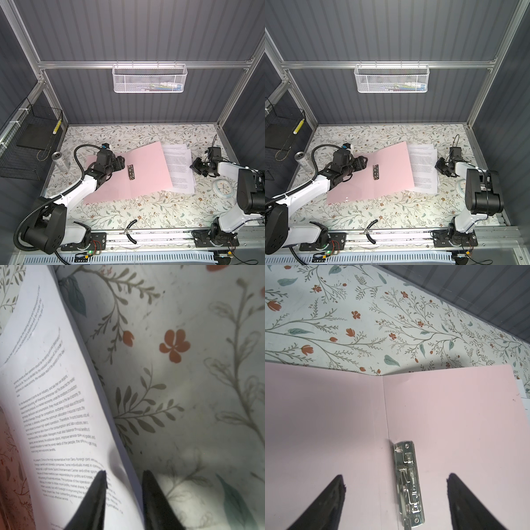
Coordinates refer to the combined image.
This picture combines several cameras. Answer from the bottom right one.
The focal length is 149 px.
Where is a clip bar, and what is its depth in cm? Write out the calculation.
Pixel: (409, 485)
Endpoints: (397, 486), (419, 483)
Size in the image = √((419 - 397)² + (486 - 483)²) = 22 px
Physical size ≈ 3.1 cm
Distance from the camera = focal length · physical size / size in the image = 149 · 3.1 / 22 = 21.0 cm
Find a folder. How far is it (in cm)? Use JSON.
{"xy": [286, 414], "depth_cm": 17.6}
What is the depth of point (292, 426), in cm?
17.4
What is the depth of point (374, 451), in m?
0.206
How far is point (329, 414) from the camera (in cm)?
19.5
